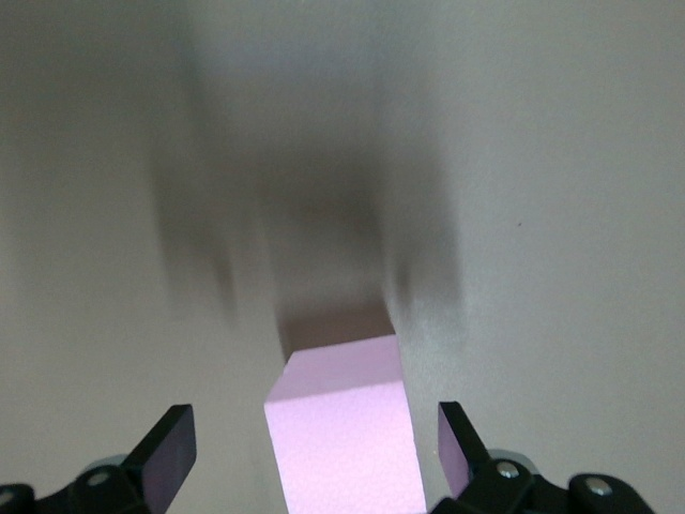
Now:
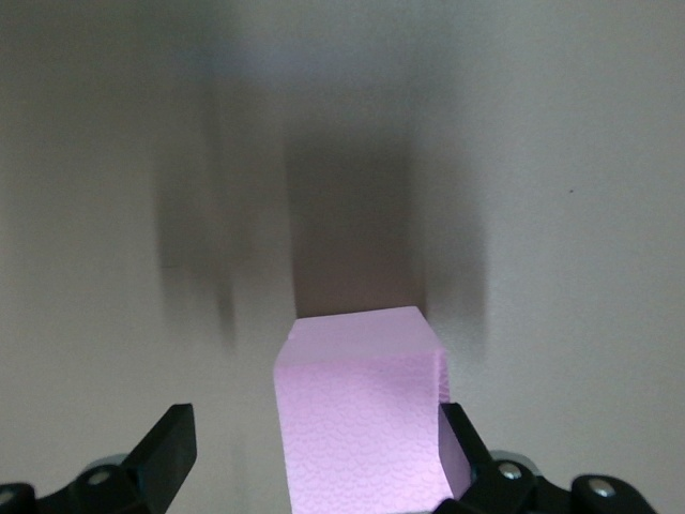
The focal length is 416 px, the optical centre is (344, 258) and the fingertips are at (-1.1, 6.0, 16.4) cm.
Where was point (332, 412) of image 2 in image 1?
[314, 438]
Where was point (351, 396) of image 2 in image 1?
[329, 424]
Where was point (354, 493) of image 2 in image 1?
[340, 502]
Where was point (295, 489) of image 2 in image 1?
[291, 501]
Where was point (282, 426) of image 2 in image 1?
[275, 450]
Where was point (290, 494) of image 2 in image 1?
[287, 505]
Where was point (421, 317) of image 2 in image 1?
[392, 347]
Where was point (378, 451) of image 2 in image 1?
[356, 467]
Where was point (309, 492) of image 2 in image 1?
[303, 502]
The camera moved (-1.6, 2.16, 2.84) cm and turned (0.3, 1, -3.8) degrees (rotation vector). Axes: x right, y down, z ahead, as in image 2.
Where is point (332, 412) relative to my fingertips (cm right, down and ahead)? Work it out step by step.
Match in image 1: (314, 438)
Lens distortion: small
With the camera's turn undone = (314, 438) rotated by (-0.3, -1, 3.8) degrees = (295, 438)
Shift in x = 295 - 332 = -37 px
Pixels from centre = 295 - 344 = -49 px
Depth = (focal length · move right - pixels from centre · move ahead) / shift = (416 · (-1.6) - (-49) · 2.84) / (-37) = (-665.6 - (-139.16)) / (-37) = -526.44 / (-37) = 14.2 cm
Right of the camera = (x - centre x) · depth / focal length = (332 - 344) · 14.2 / 416 = -0.4 cm
Down from the camera = (y - centre y) · depth / focal length = (412 - 258) · 14.2 / 416 = 5.3 cm
From the fingertips = (right, down, depth) - fingertips = (-0.4, 5.3, 14.2) - (-1.1, 6.0, 16.4) = (0.7, -0.7, -2.2) cm
Would the fingertips close on that exact spot? yes
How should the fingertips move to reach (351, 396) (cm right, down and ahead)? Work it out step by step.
Match in image 1: (329, 424)
Lens distortion: small
With the camera's turn undone = (329, 424) rotated by (-0.3, -1, 3.8) degrees = (311, 425)
Shift in x = 311 - 351 = -40 px
Pixels from centre = 311 - 344 = -33 px
Depth = (focal length · move right - pixels from centre · move ahead) / shift = (416 · (-1.6) - (-33) · 2.84) / (-40) = (-665.6 - (-93.72)) / (-40) = -571.88 / (-40) = 14.3 cm
Right of the camera = (x - centre x) · depth / focal length = (351 - 344) · 14.3 / 416 = 0.2 cm
Down from the camera = (y - centre y) · depth / focal length = (396 - 258) · 14.3 / 416 = 4.7 cm
From the fingertips = (right, down, depth) - fingertips = (0.2, 4.7, 14.3) - (-1.1, 6.0, 16.4) = (1.3, -1.3, -2.1) cm
Would the fingertips close on that exact spot? maybe
